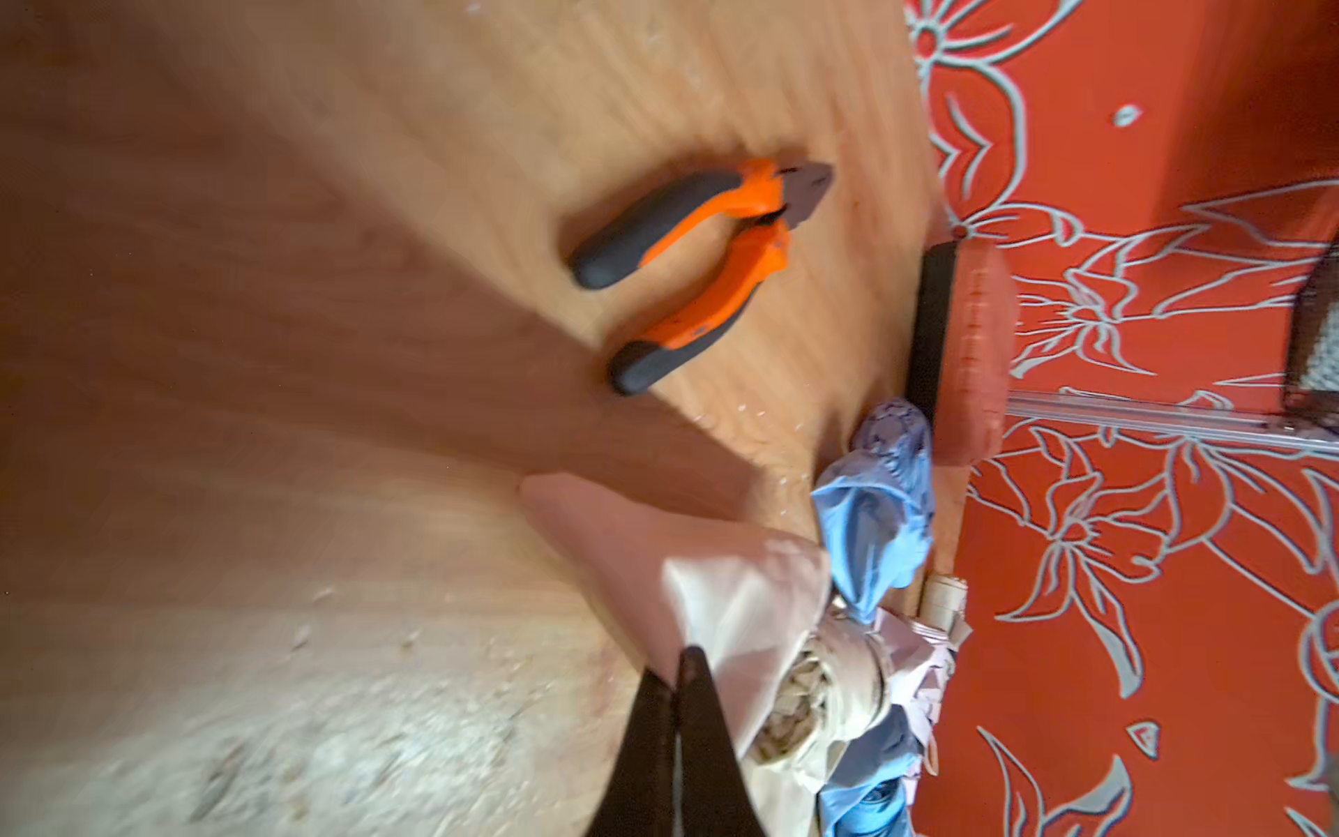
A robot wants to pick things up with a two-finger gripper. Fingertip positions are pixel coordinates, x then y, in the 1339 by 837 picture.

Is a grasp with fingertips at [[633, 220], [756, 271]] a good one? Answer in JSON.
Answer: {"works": false, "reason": "finger_hits_object"}

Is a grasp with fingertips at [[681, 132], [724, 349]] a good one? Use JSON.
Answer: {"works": true}

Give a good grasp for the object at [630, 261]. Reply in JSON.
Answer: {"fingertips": [[690, 139], [721, 347]]}

